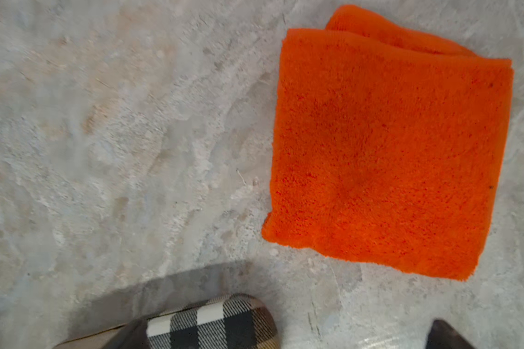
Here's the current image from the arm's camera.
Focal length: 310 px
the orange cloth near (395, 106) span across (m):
0.146
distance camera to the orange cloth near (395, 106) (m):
0.200
